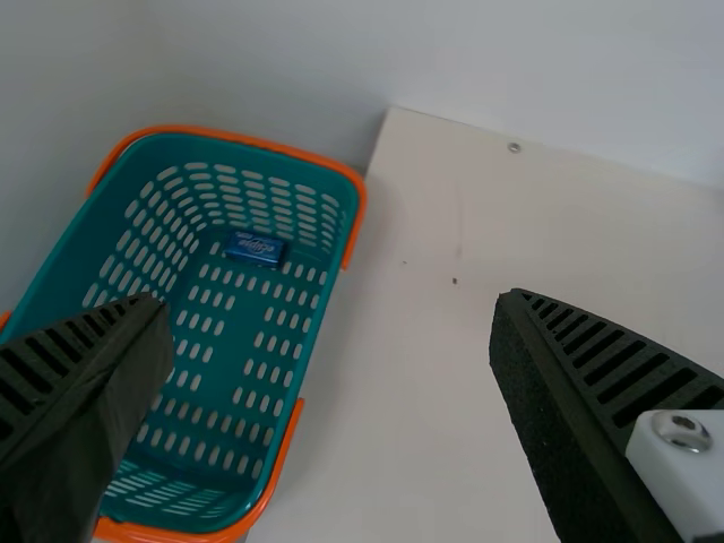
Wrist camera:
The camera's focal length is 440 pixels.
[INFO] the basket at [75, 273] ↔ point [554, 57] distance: 21in.
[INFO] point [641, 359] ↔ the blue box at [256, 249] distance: 23in.
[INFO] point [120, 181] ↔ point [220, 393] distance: 11in.
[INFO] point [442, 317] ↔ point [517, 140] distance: 11in.
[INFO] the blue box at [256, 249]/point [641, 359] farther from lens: The blue box at [256, 249].
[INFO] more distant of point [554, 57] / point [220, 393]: Point [220, 393].
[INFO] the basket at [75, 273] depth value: 17in.
